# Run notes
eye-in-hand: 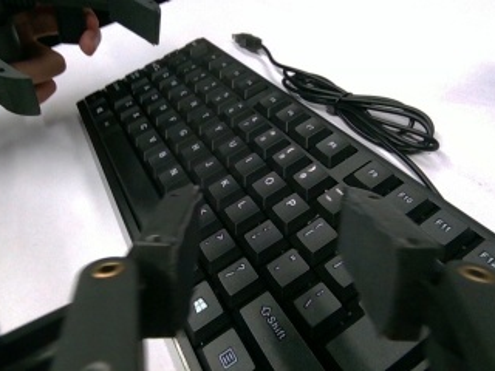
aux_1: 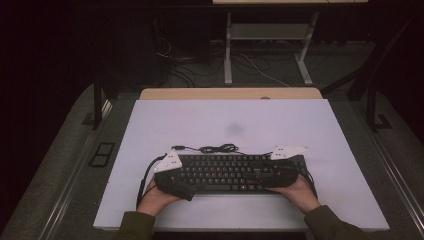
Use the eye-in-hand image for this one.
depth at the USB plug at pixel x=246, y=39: 30.5 cm.
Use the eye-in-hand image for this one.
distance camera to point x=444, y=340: 6.3 cm.
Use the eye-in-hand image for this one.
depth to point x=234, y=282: 14.1 cm.
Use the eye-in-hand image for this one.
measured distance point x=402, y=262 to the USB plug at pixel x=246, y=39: 28.0 cm.
